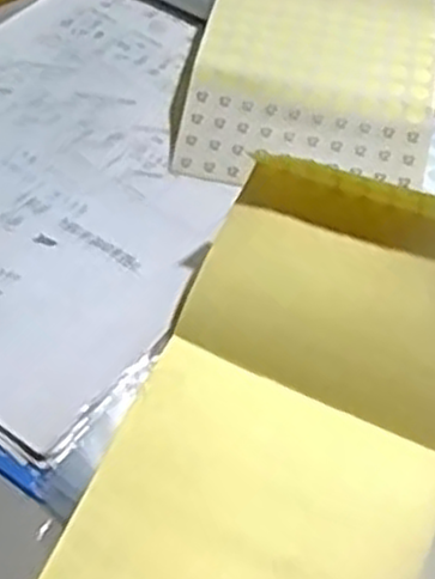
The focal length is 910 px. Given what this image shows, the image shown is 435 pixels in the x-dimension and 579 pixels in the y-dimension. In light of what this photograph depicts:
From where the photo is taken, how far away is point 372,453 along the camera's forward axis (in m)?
0.364

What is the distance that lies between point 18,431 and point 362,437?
136 millimetres

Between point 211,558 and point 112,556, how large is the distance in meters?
0.036

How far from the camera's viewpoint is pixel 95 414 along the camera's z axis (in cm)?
36.3

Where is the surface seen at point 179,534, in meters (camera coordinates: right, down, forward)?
(-0.014, 0.090, 0.340)

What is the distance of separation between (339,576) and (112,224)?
191 millimetres

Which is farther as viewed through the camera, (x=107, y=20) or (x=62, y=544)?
(x=107, y=20)

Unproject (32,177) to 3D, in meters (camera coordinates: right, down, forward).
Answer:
(-0.091, -0.055, 0.443)

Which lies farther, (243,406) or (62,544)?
(243,406)

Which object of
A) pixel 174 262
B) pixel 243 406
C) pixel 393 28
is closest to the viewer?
pixel 243 406

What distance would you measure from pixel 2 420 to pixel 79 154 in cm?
15.6

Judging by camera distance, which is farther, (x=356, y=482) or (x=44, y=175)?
(x=44, y=175)

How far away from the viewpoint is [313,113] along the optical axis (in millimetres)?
455

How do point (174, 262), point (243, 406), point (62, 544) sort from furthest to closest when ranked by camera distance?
point (174, 262) > point (243, 406) > point (62, 544)

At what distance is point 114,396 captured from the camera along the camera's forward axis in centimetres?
36.7

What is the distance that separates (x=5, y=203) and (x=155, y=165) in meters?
0.078

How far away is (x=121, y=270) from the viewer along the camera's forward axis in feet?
1.355

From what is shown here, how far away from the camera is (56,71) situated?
495mm

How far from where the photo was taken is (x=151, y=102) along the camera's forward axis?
483 millimetres

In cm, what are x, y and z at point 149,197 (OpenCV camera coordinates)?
(-3.4, -4.5, 44.5)

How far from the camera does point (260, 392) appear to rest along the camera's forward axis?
0.372m

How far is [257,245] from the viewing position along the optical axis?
38.4 centimetres

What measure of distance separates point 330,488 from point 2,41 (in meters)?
0.311
